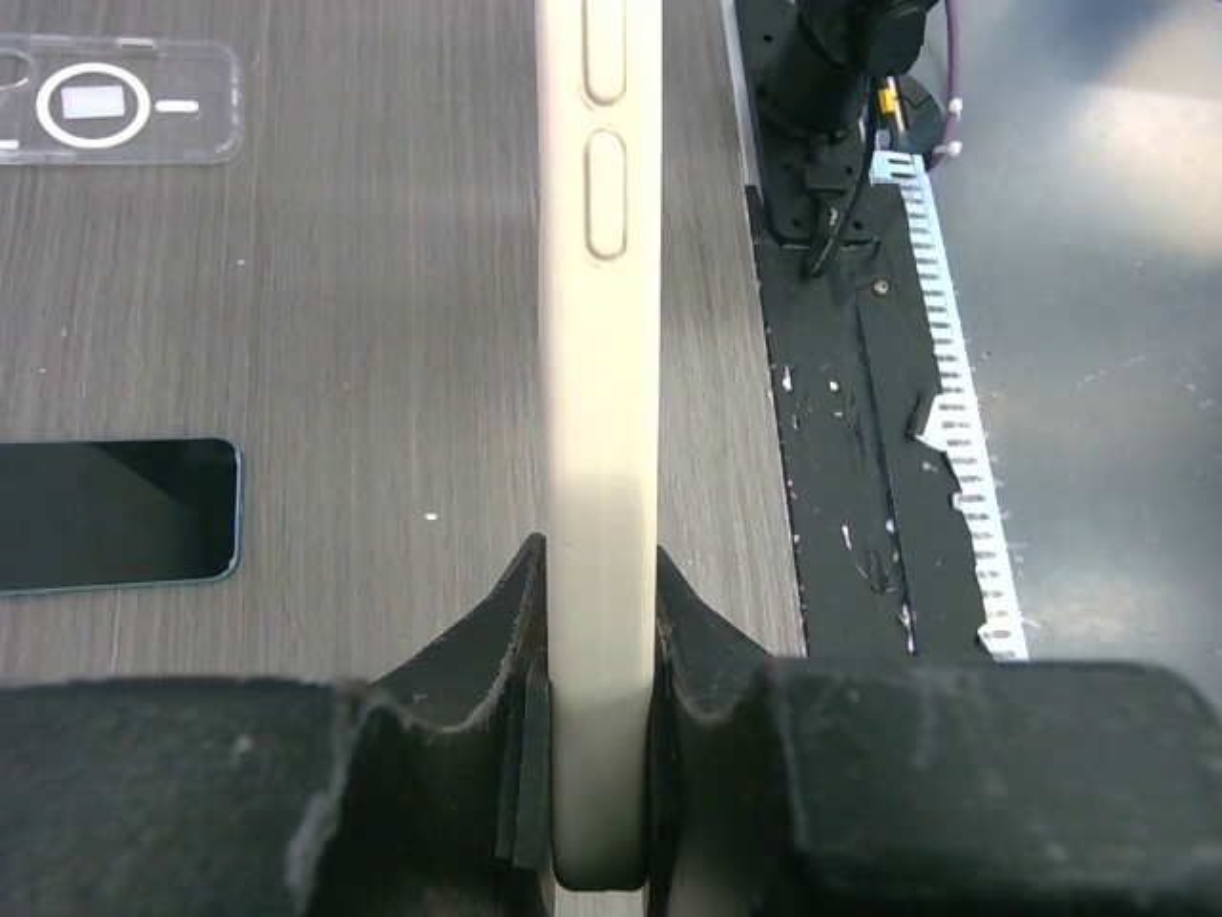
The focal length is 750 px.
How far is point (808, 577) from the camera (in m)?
0.400
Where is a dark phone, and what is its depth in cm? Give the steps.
Pixel: (142, 511)
Edge pixels: (118, 443), (121, 586)
Size in pixels = sqrt((121 - 118)^2 + (586 - 443)^2) = 143 px
True size: about 6.9 cm
Distance from the camera = focal length * true size / size in pixels = 750 * 6.9 / 143 = 36.2 cm
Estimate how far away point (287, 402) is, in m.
0.380
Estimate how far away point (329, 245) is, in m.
0.408
